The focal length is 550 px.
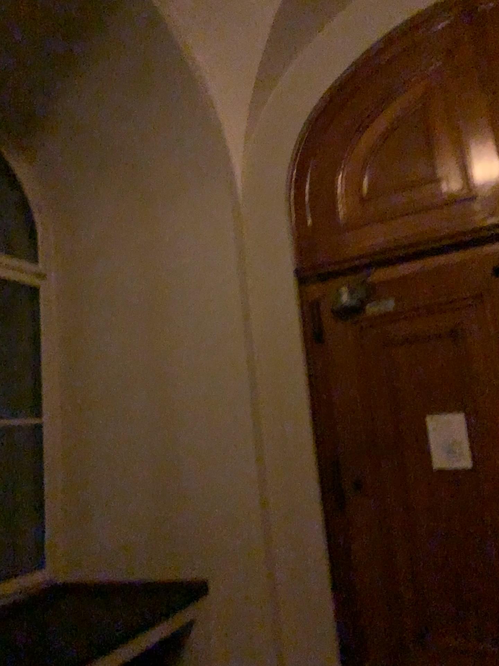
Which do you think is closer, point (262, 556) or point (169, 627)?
point (169, 627)

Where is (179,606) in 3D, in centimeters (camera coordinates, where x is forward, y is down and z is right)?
(310, 158, -39)

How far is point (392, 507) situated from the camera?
127 inches

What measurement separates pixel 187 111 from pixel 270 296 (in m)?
1.38

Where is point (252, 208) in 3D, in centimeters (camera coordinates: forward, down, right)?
(390, -83, 3)

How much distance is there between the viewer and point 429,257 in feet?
10.7

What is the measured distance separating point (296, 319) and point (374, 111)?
4.82 feet

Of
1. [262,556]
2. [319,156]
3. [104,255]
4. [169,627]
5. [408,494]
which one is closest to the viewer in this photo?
[169,627]

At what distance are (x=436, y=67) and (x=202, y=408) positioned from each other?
8.65 ft

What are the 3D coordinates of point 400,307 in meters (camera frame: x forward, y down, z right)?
(3.31, -0.11, 0.91)

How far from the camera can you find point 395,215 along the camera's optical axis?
11.5 ft

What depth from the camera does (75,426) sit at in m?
3.87

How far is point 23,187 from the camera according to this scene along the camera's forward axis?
412 cm

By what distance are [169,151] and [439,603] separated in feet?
10.8

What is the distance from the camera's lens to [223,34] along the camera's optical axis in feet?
11.9

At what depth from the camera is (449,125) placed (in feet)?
11.2

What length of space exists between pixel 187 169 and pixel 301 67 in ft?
3.49

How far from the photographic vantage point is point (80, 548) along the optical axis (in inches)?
147

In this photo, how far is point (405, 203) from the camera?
3.49 metres

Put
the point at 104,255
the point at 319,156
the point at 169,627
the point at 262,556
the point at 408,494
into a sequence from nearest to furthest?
the point at 169,627 < the point at 408,494 < the point at 262,556 < the point at 319,156 < the point at 104,255

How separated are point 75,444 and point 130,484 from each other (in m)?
0.49

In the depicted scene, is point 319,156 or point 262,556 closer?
point 262,556
